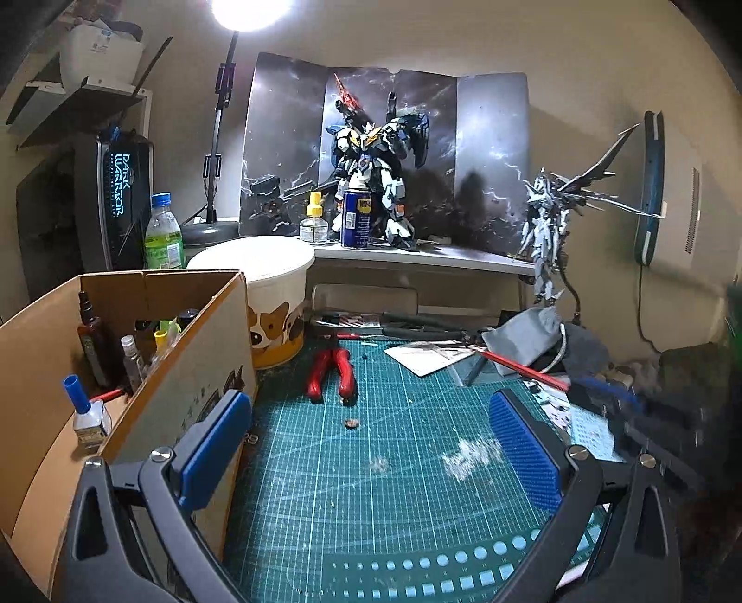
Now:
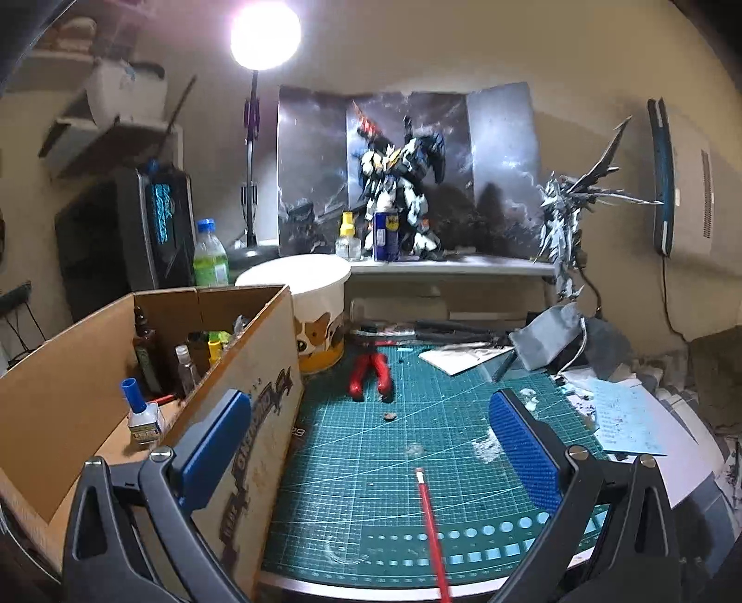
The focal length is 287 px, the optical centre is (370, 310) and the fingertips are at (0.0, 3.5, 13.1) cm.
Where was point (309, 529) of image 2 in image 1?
[266, 555]
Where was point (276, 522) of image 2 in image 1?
[229, 546]
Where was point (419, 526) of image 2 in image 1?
[386, 553]
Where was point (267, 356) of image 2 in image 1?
[218, 350]
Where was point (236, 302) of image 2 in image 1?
[185, 288]
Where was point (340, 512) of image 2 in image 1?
[298, 536]
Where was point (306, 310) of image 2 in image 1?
[262, 300]
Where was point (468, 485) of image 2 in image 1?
[438, 507]
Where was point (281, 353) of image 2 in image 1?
[233, 348]
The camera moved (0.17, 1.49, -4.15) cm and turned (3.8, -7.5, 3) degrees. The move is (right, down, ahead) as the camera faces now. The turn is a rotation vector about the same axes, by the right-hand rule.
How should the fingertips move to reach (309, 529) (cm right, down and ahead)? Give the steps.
Same point in image 1: (266, 555)
Lens distortion: too large to triangulate
Estimated depth ≈ 18.2 cm
Right of the camera ≈ -5.0 cm
Down from the camera ≈ 18.0 cm
Offset = (right, down, depth) - fingertips = (-5.0, 18.0, 18.2) - (0.0, 3.5, 13.1) = (-5.0, 14.5, 5.1) cm
Is that point where the fingertips would close? no
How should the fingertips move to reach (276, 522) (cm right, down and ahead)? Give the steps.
Same point in image 1: (229, 546)
Lens distortion: too large to triangulate
Estimated depth ≈ 18.5 cm
Right of the camera ≈ -8.0 cm
Down from the camera ≈ 17.9 cm
Offset = (right, down, depth) - fingertips = (-8.0, 17.9, 18.5) - (0.0, 3.5, 13.1) = (-8.0, 14.4, 5.4) cm
Is that point where the fingertips would close? no
